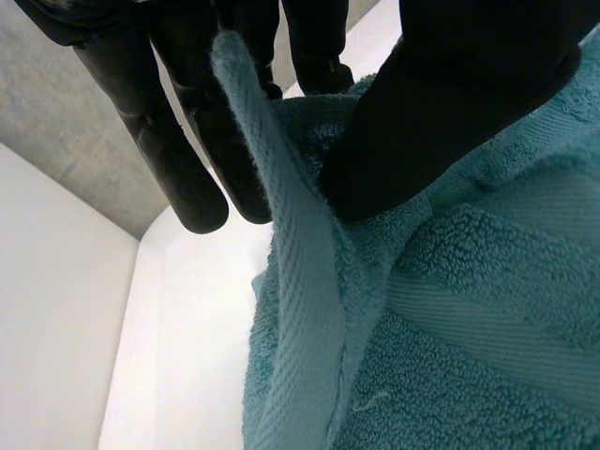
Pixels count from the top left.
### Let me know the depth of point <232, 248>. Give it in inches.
14.0 in

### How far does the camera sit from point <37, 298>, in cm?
33.7 cm

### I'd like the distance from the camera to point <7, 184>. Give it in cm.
42.6 cm

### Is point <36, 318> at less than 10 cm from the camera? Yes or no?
no

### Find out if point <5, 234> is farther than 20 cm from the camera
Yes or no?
yes

